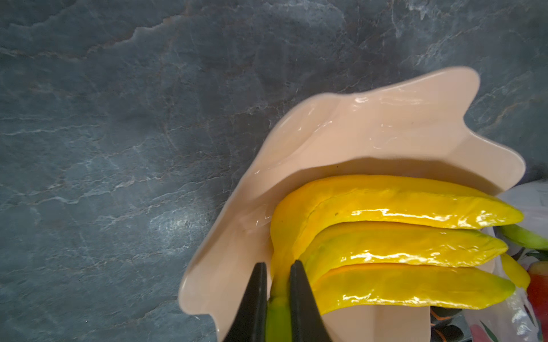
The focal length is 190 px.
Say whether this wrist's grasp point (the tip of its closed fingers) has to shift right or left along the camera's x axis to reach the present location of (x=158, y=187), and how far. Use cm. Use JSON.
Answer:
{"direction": "left", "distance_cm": 8.8}

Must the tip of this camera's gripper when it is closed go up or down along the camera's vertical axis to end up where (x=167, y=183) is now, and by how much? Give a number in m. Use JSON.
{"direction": "up", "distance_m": 0.038}

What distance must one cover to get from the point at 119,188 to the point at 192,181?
4.8 cm

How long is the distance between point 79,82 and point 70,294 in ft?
0.491

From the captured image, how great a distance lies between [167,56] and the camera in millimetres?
119

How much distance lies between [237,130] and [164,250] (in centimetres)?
11.1

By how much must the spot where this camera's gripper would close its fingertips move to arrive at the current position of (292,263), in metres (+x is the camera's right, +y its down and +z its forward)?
(0.008, -0.005, 0.001)

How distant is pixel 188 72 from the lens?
0.409 feet

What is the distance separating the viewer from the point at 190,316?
7.23 inches

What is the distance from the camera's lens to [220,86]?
0.132 metres

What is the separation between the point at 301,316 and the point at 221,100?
12.4 cm

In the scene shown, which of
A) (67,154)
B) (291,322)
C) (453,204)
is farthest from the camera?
(453,204)

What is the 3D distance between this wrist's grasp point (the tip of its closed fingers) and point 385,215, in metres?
0.094

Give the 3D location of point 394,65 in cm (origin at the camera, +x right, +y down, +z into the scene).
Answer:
(10.0, -7.9, 16.3)

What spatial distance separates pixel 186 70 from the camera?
12.4 cm

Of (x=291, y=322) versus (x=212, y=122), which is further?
(x=212, y=122)

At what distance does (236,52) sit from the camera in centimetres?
12.9

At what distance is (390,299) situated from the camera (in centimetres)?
13.4

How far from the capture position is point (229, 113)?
0.139m

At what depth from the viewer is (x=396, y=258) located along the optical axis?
139 millimetres

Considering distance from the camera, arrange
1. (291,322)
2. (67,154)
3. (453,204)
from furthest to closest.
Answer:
(453,204) > (67,154) > (291,322)

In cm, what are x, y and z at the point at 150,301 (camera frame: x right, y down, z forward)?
(-11.2, 11.2, 16.8)

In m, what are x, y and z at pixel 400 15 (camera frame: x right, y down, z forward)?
(0.098, -0.111, 0.152)

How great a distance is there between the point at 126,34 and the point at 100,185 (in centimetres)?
9.3

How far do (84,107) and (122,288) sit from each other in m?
0.134

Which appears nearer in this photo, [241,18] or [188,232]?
[241,18]
